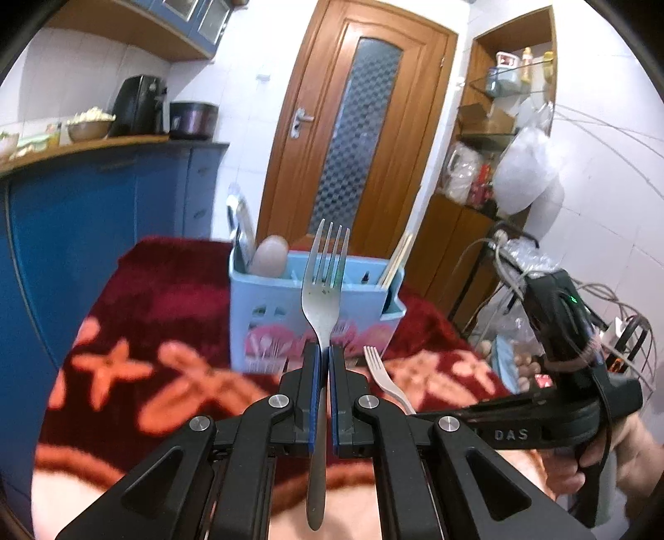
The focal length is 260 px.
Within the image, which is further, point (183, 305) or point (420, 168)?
point (420, 168)

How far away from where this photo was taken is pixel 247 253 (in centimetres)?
24.0

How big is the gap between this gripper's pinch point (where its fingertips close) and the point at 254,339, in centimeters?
12.2

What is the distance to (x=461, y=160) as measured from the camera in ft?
3.460

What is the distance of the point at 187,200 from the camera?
101.2 cm

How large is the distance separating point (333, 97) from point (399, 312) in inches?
52.94

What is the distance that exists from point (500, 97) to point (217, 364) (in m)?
1.673

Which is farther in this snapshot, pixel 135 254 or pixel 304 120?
pixel 304 120

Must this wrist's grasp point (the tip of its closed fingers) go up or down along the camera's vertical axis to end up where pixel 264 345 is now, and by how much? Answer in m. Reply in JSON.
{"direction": "down", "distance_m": 0.023}

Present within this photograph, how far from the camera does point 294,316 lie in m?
0.228

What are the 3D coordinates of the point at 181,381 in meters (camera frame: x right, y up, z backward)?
(-0.140, -0.094, -0.206)

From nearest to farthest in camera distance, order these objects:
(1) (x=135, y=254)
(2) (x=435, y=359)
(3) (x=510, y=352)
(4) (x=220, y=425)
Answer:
(4) (x=220, y=425) < (2) (x=435, y=359) < (1) (x=135, y=254) < (3) (x=510, y=352)

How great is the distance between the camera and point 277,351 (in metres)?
0.244

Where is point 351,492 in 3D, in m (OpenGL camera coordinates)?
(0.020, -0.169, -0.157)

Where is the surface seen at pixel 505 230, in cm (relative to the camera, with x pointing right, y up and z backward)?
(44.1, 13.2, -51.0)

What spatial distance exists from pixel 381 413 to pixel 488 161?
126.2cm

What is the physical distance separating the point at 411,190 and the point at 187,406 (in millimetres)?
1504

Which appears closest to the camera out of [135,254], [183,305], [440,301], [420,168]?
[183,305]

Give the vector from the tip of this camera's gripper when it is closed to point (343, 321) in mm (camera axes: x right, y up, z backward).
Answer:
(16, -1, -116)

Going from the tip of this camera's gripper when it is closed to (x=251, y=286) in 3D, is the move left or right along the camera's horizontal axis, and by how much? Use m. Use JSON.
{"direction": "left", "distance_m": 0.061}

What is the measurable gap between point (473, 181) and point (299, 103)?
97.4 cm

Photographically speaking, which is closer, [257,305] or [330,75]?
[257,305]

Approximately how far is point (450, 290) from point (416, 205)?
67.4cm

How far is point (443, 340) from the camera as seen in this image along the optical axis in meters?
0.388

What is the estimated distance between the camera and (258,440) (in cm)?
6.1

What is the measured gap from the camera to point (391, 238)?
152.6 centimetres

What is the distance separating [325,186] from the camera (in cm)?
138.1
